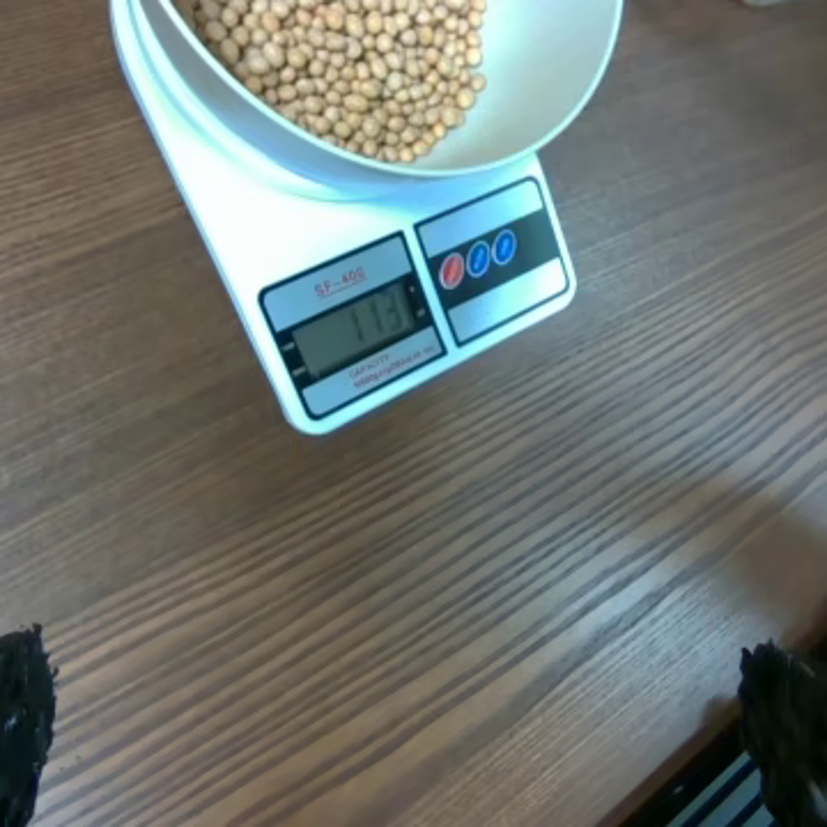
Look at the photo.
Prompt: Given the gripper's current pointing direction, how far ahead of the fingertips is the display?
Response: Along the tool axis, the display sits beyond the tool tip by 0.209 metres.

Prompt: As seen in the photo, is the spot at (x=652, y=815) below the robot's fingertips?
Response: Yes.

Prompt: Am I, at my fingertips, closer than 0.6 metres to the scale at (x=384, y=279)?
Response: yes

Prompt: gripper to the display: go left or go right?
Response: In the photo, the display is found to the left of the gripper.

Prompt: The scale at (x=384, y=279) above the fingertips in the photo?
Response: Yes.

